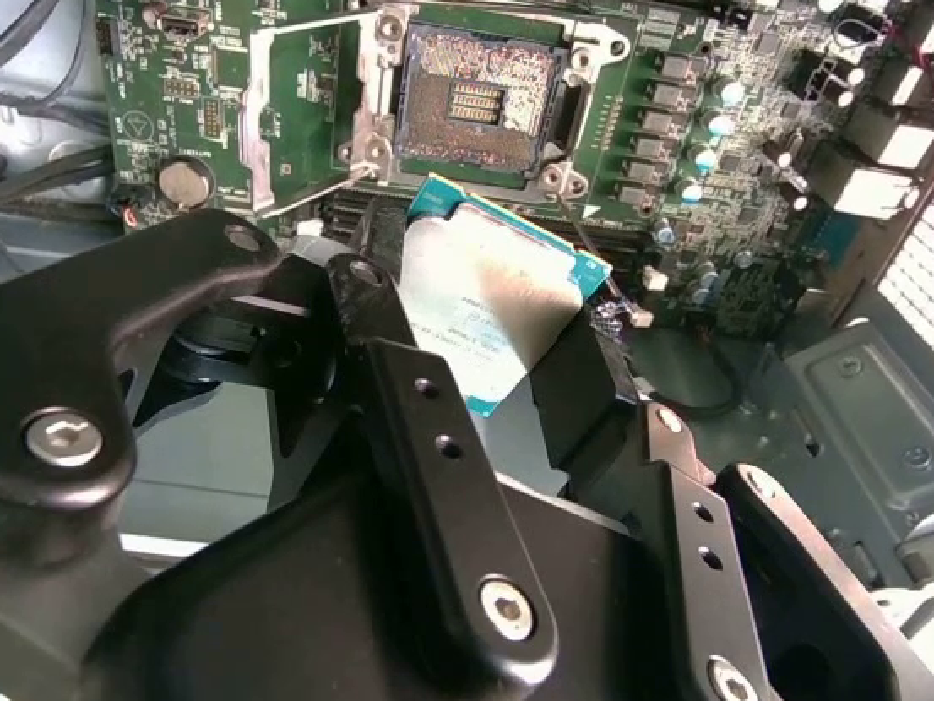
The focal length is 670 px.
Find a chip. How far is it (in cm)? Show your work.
Position in the image: (478, 92)
Endpoints: (402, 89), (551, 109)
Apparent span = √((551 − 402)² + (109 − 89)²) = 150 px
True span ≈ 5.7 cm
Depth = focal length × true span / apparent span = 670 × 5.7 / 150 = 25.5 cm
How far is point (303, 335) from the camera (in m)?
0.110
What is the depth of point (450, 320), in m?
0.145
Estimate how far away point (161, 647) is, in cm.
5.4
